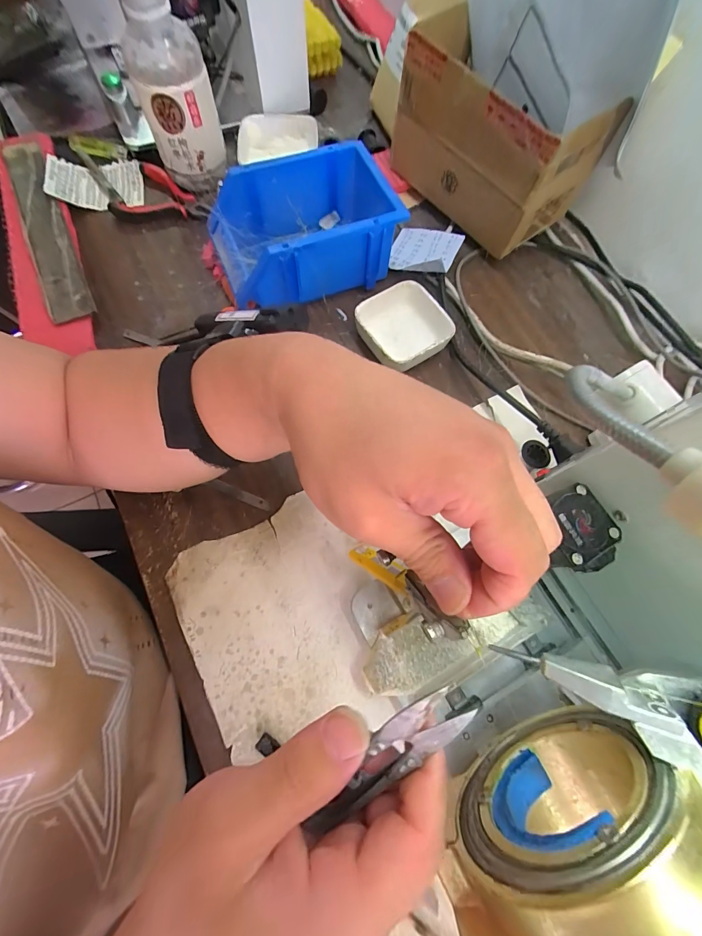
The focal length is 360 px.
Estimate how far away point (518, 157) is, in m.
0.344
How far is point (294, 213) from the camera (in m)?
0.347
